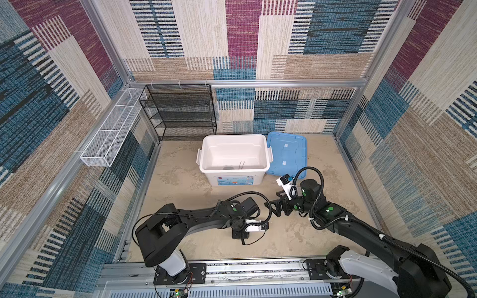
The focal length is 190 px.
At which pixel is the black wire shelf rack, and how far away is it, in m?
(174, 111), 1.117 m
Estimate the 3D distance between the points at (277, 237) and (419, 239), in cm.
53.1
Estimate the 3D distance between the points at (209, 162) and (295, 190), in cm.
56.2
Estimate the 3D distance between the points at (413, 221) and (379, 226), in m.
0.199
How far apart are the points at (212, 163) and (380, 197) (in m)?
0.880
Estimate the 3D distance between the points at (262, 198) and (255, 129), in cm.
62.9
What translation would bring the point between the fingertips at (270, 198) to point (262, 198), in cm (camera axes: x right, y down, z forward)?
-4.5, -2.4, -9.2
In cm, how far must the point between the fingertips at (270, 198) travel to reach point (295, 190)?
13.0
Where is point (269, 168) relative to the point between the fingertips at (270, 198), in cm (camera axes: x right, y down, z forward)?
0.2, -12.5, 6.1
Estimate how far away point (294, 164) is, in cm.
108.9
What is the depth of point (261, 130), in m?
1.263
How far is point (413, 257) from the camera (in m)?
0.441
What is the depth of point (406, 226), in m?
0.770
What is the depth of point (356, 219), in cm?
55.0
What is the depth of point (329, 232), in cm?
84.9
